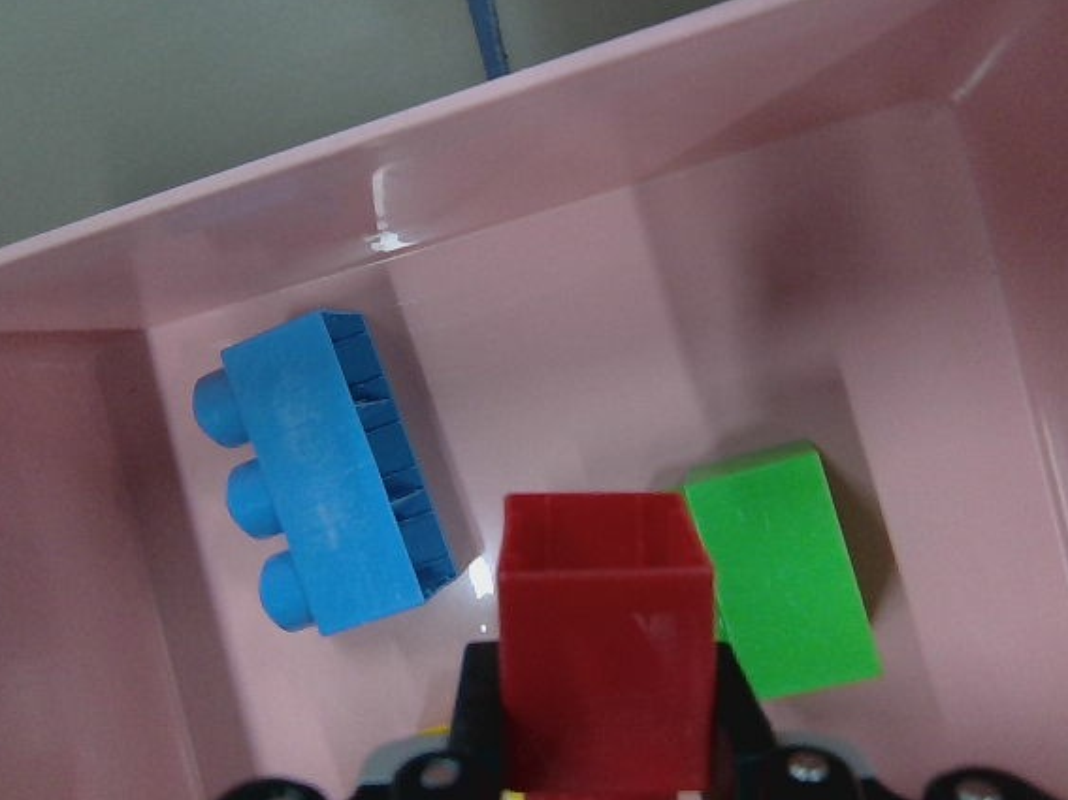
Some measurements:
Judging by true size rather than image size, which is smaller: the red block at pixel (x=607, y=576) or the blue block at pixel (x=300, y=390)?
red block

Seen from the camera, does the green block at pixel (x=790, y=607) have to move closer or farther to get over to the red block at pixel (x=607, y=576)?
closer

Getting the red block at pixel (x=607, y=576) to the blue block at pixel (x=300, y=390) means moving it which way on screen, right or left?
left

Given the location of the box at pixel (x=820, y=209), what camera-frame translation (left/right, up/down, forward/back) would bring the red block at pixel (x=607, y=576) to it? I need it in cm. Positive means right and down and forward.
7.6, -8.0, 13.7

